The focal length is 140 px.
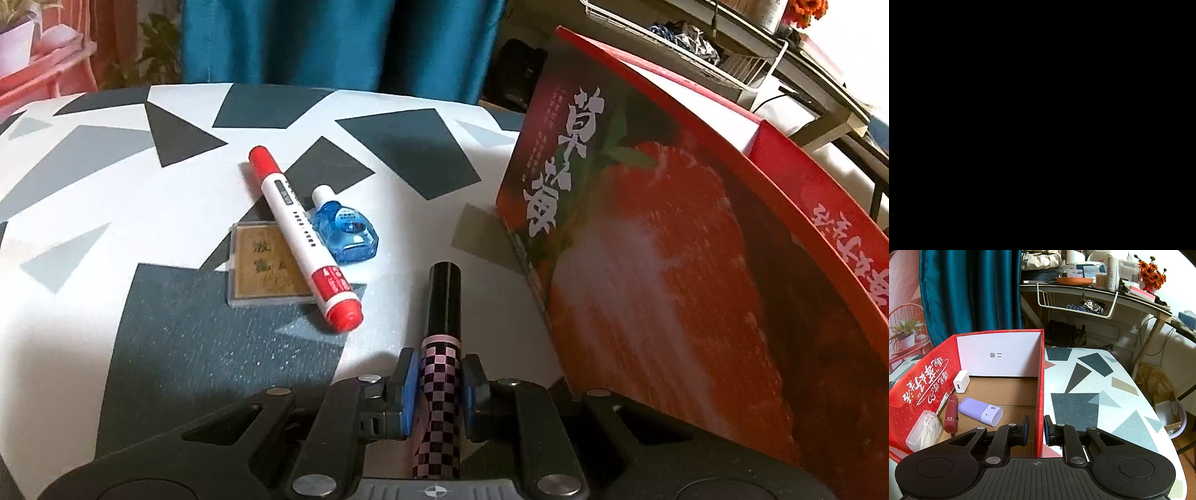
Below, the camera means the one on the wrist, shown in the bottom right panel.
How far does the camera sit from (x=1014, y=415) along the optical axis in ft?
0.875

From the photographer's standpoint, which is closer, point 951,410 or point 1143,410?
point 951,410

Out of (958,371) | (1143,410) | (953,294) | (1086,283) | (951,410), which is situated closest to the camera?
(951,410)

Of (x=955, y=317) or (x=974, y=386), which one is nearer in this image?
(x=974, y=386)

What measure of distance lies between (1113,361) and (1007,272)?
1.826 feet

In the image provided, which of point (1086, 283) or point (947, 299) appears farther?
point (1086, 283)

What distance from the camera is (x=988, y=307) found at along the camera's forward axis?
1.582 ft

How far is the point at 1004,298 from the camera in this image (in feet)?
1.752

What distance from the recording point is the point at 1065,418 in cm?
27.0

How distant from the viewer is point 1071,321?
1047 mm

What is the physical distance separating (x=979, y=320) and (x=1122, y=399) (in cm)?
57.7

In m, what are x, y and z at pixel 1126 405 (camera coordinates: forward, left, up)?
(0.292, -0.210, -0.049)

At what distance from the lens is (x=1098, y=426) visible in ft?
0.818

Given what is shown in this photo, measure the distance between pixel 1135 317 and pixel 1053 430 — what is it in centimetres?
108.1

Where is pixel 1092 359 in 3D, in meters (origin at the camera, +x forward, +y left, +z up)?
(0.464, -0.190, 0.085)

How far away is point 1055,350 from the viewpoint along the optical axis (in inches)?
20.23

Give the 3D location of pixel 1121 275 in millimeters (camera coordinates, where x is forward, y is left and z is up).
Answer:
(589, -527, 682)

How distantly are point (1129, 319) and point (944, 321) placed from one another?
1117 mm

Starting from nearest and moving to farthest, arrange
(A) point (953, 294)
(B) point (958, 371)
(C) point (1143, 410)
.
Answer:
(C) point (1143, 410)
(B) point (958, 371)
(A) point (953, 294)

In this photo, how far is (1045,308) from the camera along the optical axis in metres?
0.992

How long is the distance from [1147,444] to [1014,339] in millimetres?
364

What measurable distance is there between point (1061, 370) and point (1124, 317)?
2.691 feet

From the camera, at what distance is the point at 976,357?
32.9 cm
